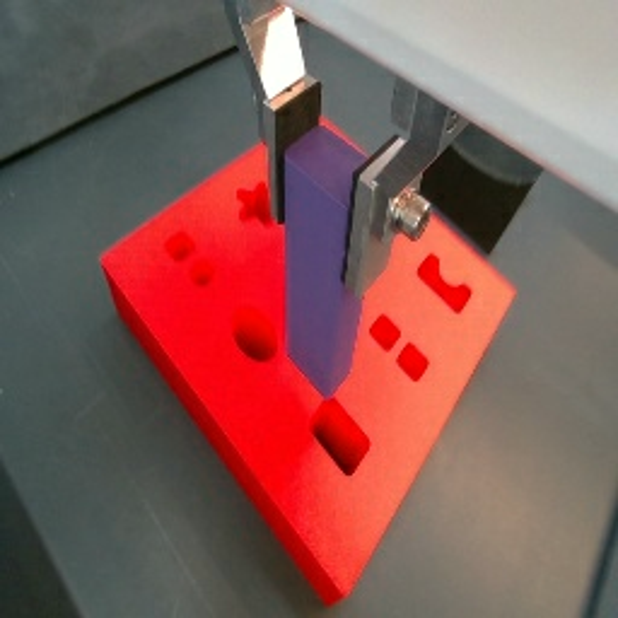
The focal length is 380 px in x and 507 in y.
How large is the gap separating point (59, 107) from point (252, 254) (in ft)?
0.82

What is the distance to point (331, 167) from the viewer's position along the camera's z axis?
0.416 ft

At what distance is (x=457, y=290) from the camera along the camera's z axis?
0.30 m

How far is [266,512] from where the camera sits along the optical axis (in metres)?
0.23

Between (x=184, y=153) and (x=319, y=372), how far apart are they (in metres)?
0.29

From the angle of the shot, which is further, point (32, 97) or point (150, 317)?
point (32, 97)

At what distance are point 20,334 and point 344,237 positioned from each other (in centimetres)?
27.7

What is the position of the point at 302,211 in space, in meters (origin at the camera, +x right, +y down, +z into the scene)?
(0.000, -0.027, 0.134)

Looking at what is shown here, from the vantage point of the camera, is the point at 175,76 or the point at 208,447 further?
the point at 175,76

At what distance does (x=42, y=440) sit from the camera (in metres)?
0.25

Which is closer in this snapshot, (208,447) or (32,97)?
(208,447)

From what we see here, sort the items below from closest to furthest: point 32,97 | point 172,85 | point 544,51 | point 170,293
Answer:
point 544,51 < point 170,293 < point 32,97 < point 172,85

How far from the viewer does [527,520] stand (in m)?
0.28

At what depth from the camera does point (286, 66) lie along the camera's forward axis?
0.12 m

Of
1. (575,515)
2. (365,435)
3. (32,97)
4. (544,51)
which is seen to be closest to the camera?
(544,51)

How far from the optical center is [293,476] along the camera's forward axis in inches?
8.55

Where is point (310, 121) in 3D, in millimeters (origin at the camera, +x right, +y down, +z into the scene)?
(3, -50, 132)

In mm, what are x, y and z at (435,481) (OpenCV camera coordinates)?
(99, 94, 279)

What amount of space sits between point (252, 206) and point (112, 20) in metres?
0.24

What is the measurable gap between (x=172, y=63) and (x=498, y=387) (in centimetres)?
42.9

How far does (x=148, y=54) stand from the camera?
417 millimetres

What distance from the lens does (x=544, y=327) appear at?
1.180 ft

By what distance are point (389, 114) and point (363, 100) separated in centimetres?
3.7
